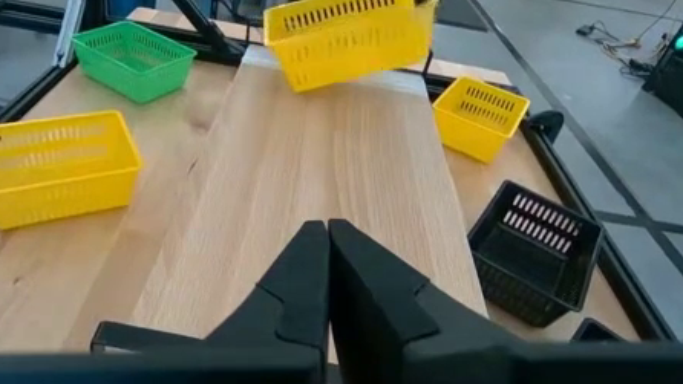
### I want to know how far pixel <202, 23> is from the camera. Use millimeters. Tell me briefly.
The distance from the camera to pixel <202, 23> is 788 mm.

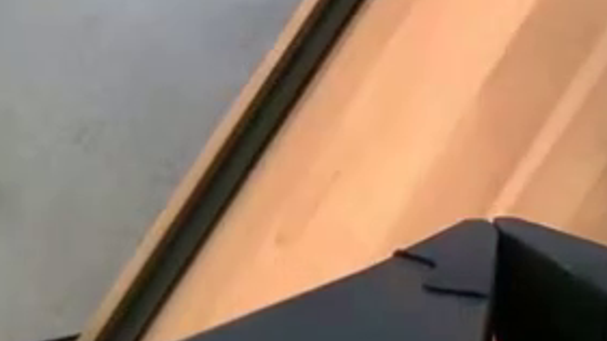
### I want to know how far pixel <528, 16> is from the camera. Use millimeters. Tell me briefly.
The distance from the camera to pixel <528, 16> is 440 mm.

